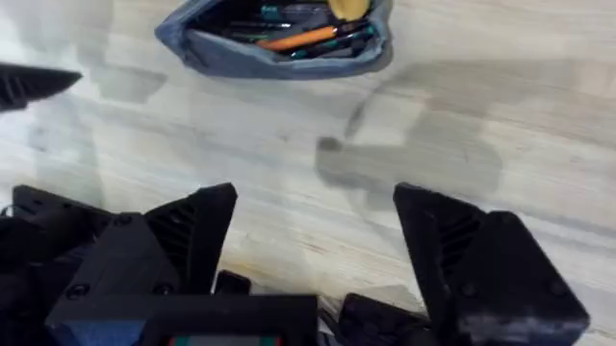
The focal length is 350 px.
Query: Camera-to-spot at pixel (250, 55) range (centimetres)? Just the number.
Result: 32.2
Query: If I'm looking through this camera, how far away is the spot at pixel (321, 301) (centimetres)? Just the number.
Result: 45.4
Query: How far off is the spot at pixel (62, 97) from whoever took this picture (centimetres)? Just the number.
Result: 47.0
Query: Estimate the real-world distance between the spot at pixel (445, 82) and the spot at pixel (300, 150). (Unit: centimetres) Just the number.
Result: 17.4
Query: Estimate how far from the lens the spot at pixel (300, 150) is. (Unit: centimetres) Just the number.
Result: 41.6
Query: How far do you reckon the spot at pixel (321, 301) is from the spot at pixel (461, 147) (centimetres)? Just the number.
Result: 25.6
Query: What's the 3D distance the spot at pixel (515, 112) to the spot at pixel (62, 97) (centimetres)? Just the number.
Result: 55.4
